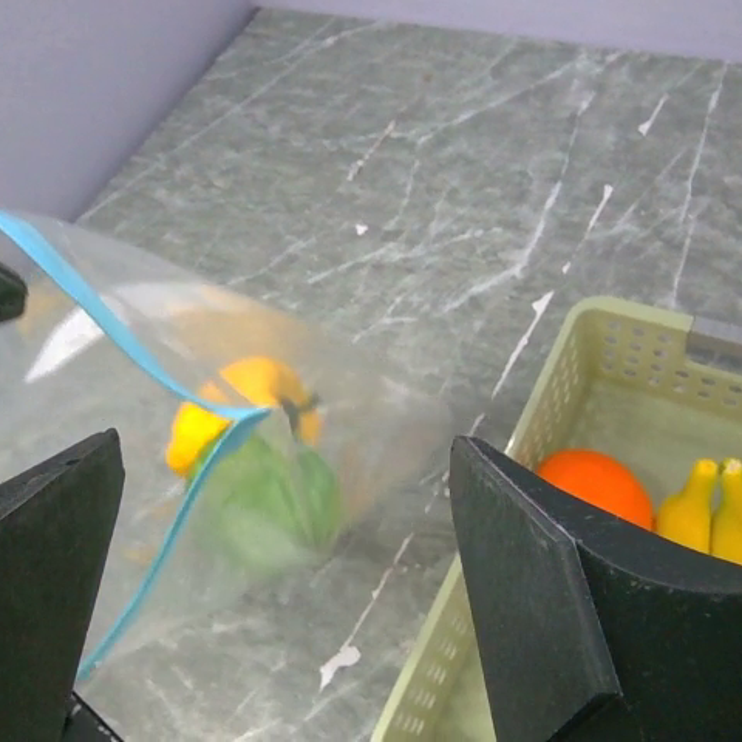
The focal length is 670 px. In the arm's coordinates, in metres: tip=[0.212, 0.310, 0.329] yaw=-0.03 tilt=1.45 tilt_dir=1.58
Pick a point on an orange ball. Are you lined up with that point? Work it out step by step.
Orange ball: pixel (585, 472)
Where the gripper would land if lowered straight down: (481, 670)
Gap right in the picture ≈ 0.077 m
Gap up in the picture ≈ 0.088 m
Picture right, in the arm's axes = (cos(yaw), sin(yaw)) = (cos(-0.03), sin(-0.03)) = (1.000, -0.030)
Picture up, in the arm's axes = (-sin(yaw), cos(yaw)) = (0.030, 1.000)
Move = gap right × picture right + gap up × picture up = 0.077 × (1.000, -0.030) + 0.088 × (0.030, 1.000) = (0.080, 0.086) m
Goal = tip + move = (0.212, 0.310) + (0.080, 0.086) = (0.292, 0.396) m
Distance to move = √(0.080² + 0.086²) = 0.117 m
Lined up (within 0.02 m)? 0.117 ≥ 0.02, so no
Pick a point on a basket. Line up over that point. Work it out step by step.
Basket: pixel (670, 387)
Where the gripper would land if lowered straight down: (481, 670)
Gap right in the picture ≈ 0.142 m
Gap up in the picture ≈ 0.156 m
Picture right, in the arm's axes = (cos(yaw), sin(yaw)) = (cos(-0.03), sin(-0.03)) = (1.000, -0.030)
Picture up, in the arm's axes = (-sin(yaw), cos(yaw)) = (0.030, 1.000)
Move = gap right × picture right + gap up × picture up = 0.142 × (1.000, -0.030) + 0.156 × (0.030, 1.000) = (0.147, 0.152) m
Goal = tip + move = (0.212, 0.310) + (0.147, 0.152) = (0.359, 0.462) m
Distance to move = √(0.147² + 0.152²) = 0.211 m
Lined up to begin with (within 0.02 m)? 0.211 ≥ 0.02, so no
